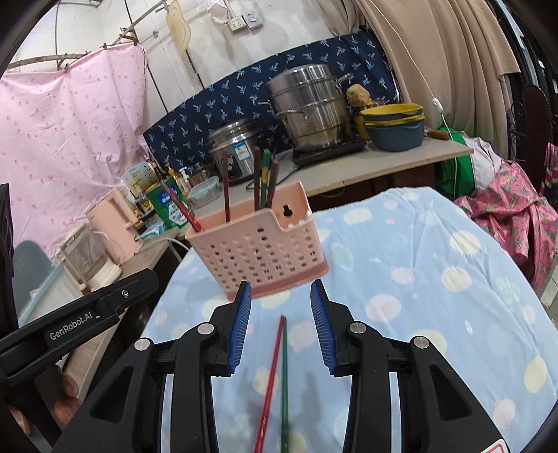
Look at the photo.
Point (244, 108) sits 98.1cm from the camera.
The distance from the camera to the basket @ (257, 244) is 30.4cm.
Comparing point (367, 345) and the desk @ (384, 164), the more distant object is the desk @ (384, 164).
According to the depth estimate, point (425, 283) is 24.9cm from the camera.
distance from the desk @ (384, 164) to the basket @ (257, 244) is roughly 49.3cm
